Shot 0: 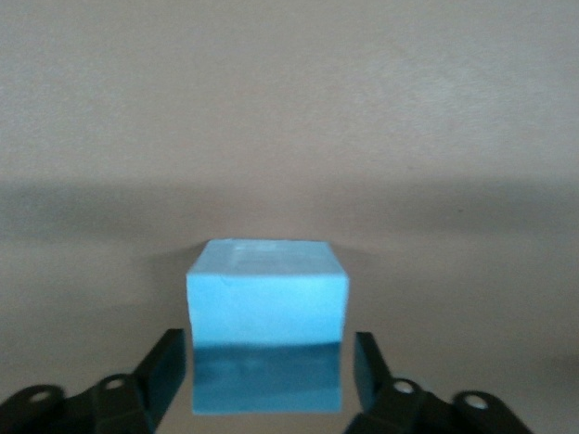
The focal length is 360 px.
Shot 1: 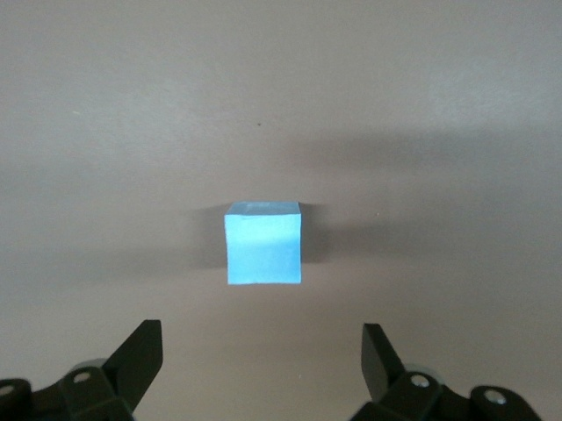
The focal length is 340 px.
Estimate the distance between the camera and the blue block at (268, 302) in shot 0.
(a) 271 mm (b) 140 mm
(b) 140 mm
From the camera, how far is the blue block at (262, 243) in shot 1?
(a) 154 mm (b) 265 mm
(b) 265 mm
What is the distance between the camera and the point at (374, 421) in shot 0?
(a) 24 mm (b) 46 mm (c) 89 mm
(c) 89 mm
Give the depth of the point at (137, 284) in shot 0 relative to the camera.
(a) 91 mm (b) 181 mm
(b) 181 mm
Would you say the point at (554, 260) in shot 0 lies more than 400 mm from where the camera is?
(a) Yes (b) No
(b) No
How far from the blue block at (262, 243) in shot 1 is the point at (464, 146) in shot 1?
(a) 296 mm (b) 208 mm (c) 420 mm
(b) 208 mm
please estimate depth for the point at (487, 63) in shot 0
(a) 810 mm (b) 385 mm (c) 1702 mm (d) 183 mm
(d) 183 mm
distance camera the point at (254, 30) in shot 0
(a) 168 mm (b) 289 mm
(a) 168 mm
